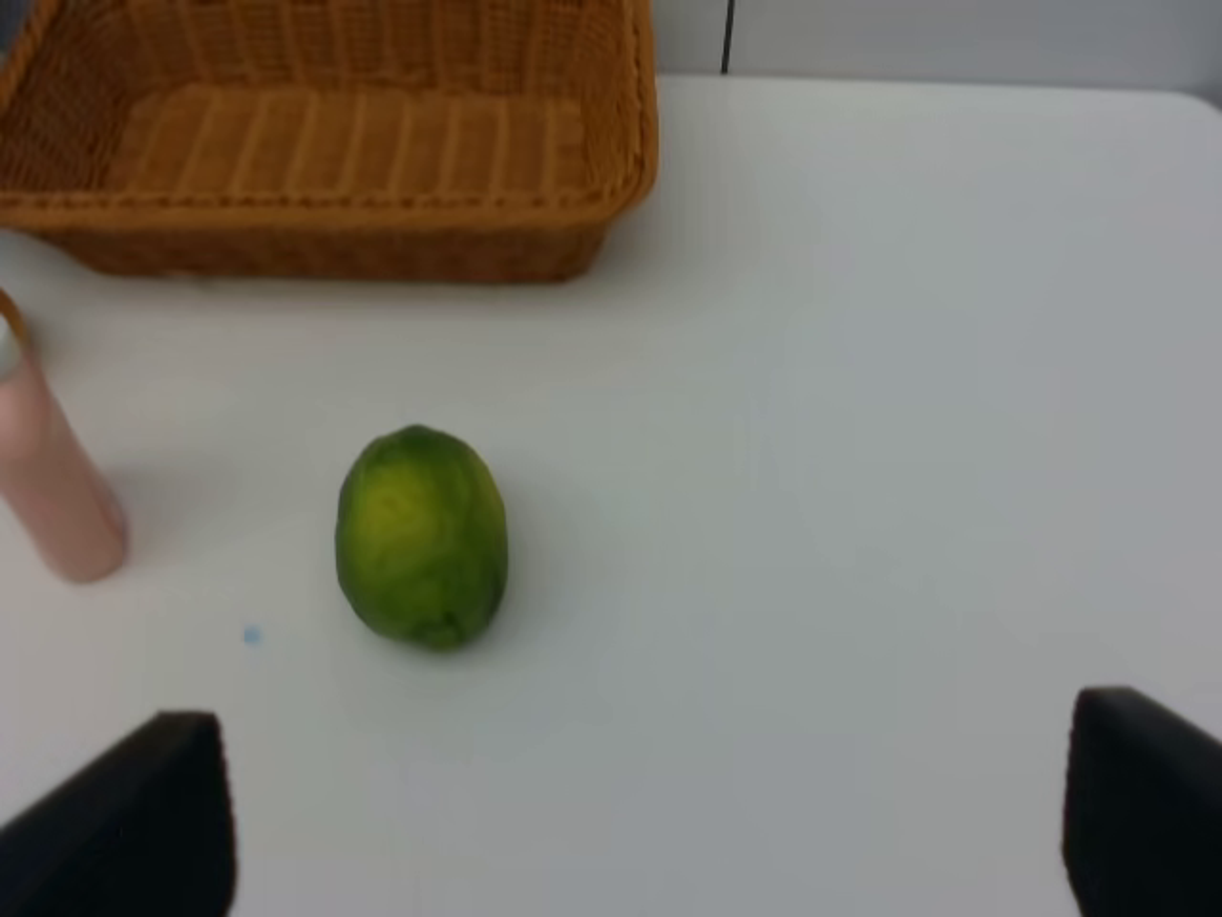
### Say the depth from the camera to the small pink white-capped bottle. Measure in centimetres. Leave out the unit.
38.5

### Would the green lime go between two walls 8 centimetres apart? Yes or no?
Yes

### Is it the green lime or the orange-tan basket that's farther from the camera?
orange-tan basket

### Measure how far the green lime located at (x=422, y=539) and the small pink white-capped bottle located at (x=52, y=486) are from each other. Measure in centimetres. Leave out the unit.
12.4

